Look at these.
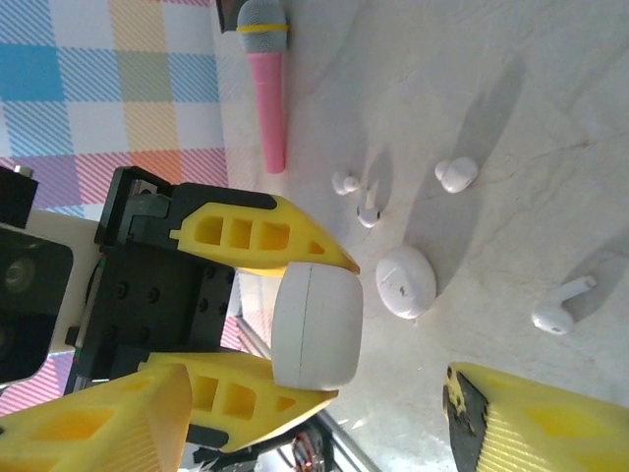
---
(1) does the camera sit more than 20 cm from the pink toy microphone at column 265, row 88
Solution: Yes.
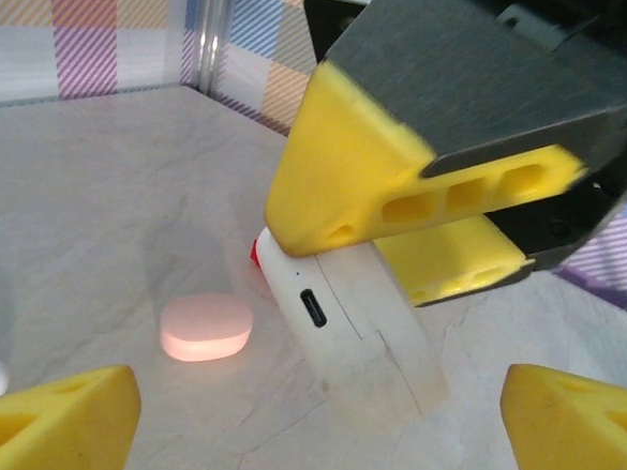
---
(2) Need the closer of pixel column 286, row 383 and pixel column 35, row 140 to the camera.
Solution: pixel column 286, row 383
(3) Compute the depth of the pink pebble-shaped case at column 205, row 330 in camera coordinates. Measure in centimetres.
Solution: 26.2
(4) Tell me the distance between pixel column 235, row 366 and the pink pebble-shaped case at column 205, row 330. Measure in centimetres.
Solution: 3.4
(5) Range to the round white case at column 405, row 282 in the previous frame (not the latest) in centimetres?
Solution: 24.9
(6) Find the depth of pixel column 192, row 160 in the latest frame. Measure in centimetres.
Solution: 48.9
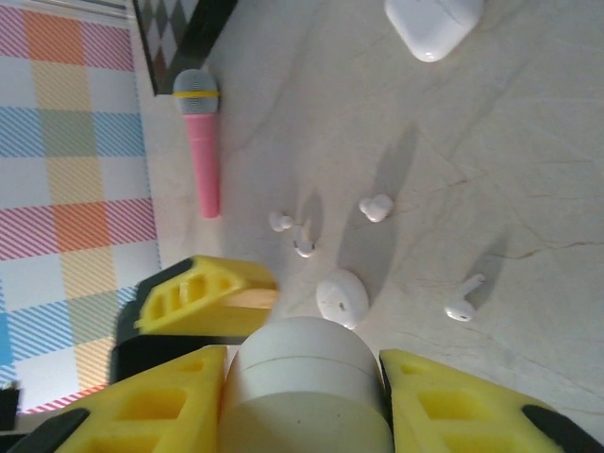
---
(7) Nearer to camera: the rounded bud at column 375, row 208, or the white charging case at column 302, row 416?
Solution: white charging case
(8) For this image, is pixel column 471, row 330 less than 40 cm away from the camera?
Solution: Yes.
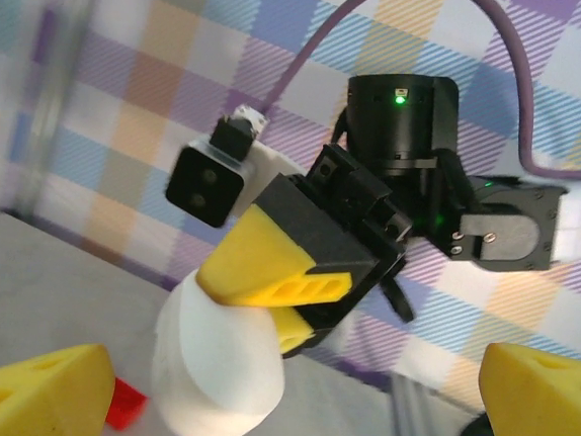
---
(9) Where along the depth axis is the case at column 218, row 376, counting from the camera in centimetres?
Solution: 11.6
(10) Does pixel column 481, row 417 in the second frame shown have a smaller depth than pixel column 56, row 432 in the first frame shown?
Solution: No.
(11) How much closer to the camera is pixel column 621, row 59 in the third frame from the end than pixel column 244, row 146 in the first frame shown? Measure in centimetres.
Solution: 51.8
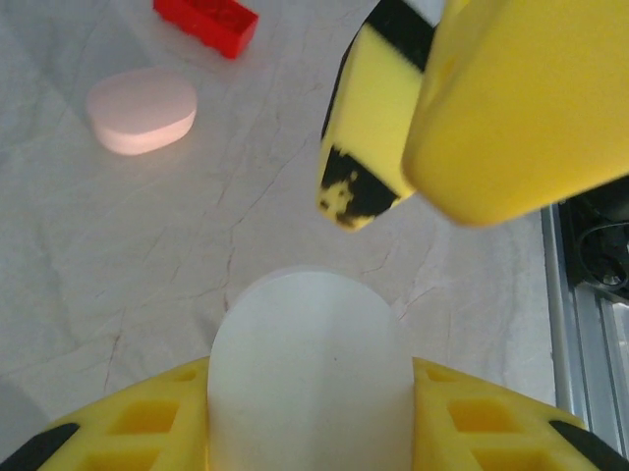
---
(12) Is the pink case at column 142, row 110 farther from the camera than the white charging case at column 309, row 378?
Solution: Yes.
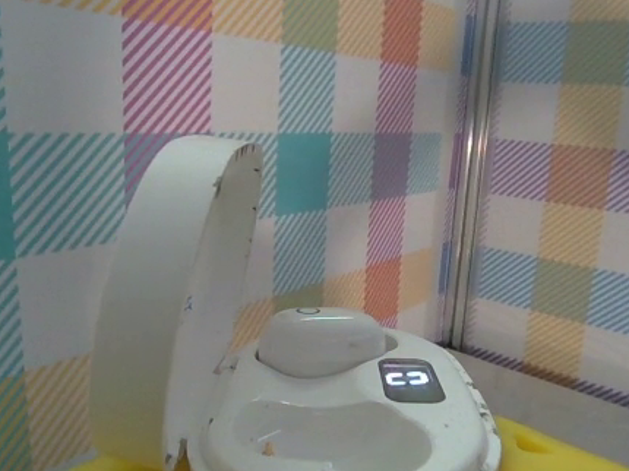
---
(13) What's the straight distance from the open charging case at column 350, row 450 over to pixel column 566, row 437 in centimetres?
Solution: 70.9
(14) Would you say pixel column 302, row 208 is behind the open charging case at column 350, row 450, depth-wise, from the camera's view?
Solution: Yes.
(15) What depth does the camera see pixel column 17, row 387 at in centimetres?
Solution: 43.5
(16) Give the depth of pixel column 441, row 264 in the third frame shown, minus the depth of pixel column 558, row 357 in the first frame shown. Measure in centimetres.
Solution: 5.7
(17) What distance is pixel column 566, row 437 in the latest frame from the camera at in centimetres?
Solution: 67.4
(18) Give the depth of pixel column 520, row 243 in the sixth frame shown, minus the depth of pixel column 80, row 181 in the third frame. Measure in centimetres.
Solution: 20.5
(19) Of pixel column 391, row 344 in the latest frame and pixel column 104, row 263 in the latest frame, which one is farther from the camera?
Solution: pixel column 104, row 263 in the latest frame
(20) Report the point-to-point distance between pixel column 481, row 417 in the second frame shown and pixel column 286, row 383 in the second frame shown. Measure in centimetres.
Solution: 14.2
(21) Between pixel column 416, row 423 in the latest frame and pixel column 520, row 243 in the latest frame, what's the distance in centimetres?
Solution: 89.0
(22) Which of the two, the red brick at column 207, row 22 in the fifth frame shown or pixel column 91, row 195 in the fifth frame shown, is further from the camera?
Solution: red brick at column 207, row 22 in the fifth frame shown
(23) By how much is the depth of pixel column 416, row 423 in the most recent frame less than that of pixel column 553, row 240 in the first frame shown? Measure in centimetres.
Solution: 10.7
